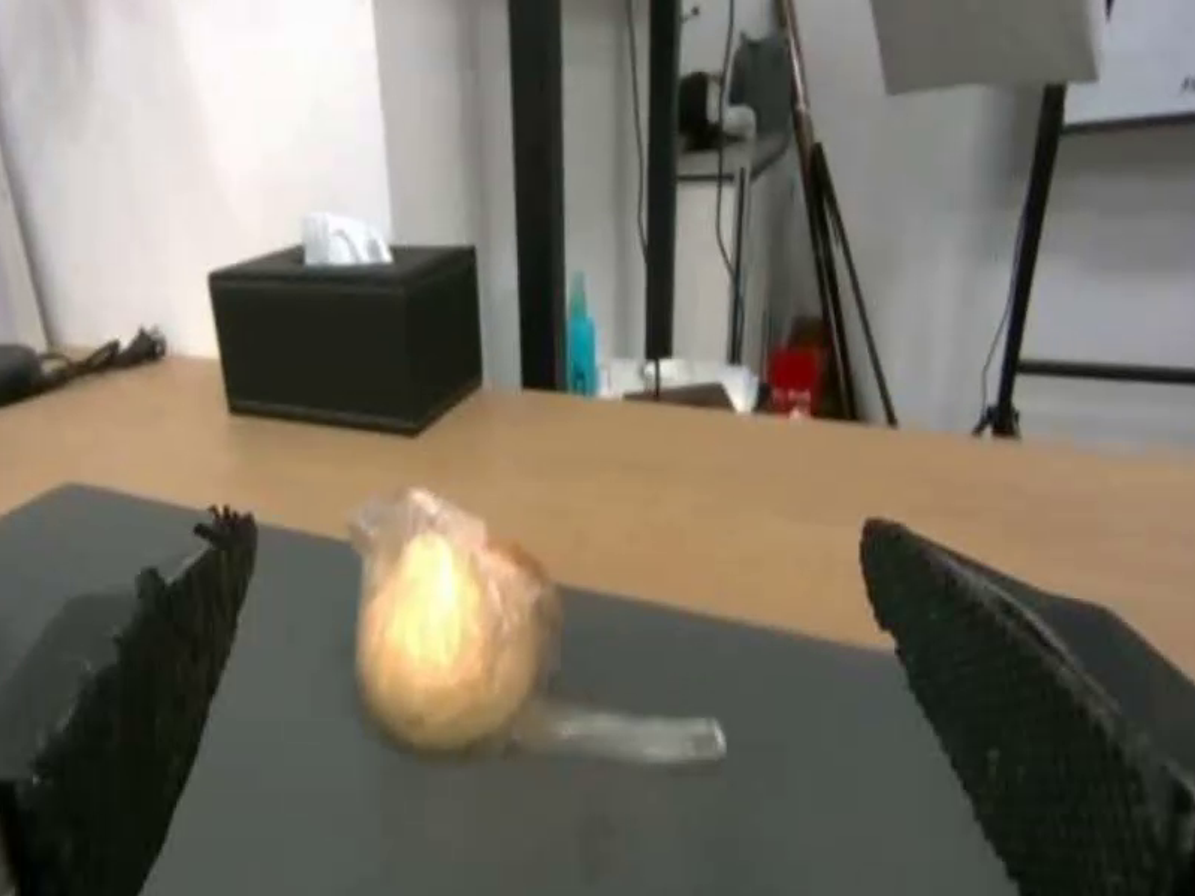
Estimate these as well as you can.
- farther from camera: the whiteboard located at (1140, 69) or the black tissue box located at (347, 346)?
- The whiteboard.
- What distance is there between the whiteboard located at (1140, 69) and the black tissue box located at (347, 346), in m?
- 2.290 meters.
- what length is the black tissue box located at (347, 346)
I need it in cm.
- 22.4 centimeters.
